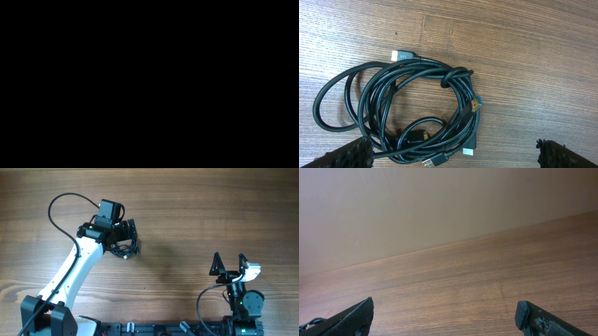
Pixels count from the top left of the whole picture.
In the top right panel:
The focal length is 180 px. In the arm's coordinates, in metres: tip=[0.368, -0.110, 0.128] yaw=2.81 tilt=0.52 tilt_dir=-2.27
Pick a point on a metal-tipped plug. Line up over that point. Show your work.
Metal-tipped plug: pixel (396, 55)
Spot straight below the gripper: (436, 113)
Gap right in the image: about -0.050 m
Gap up in the image: about 0.073 m
Image right, in the arm's axes = (cos(yaw), sin(yaw)) = (cos(2.81), sin(2.81)) = (-0.946, 0.326)
Image up, in the arm's axes = (-sin(yaw), cos(yaw)) = (-0.326, -0.946)
Move = gap right * image right + gap up * image up = -0.050 * (-0.946, 0.326) + 0.073 * (-0.326, -0.946) = (0.024, -0.085) m
New position = tip + move = (0.368, -0.110) + (0.024, -0.085) = (0.392, -0.195) m
Distance to move = sqrt(0.024^2 + (-0.085)^2) = 0.088 m
Lined up before the move (within 0.02 m)? 0.088 >= 0.02, so no
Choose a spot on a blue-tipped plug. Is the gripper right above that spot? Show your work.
Blue-tipped plug: pixel (475, 102)
Spot straight below the gripper: (436, 113)
Gap right in the image: about 0.042 m
Gap up in the image: about 0.017 m
Image right, in the arm's axes = (cos(yaw), sin(yaw)) = (cos(2.81), sin(2.81)) = (-0.946, 0.326)
Image up, in the arm's axes = (-sin(yaw), cos(yaw)) = (-0.326, -0.946)
Move = gap right * image right + gap up * image up = 0.042 * (-0.946, 0.326) + 0.017 * (-0.326, -0.946) = (-0.045, -0.002) m
New position = tip + move = (0.368, -0.110) + (-0.045, -0.002) = (0.323, -0.112) m
Distance to move = sqrt((-0.045)^2 + (-0.002)^2) = 0.045 m
Lined up (within 0.02 m)? 0.045 >= 0.02, so no
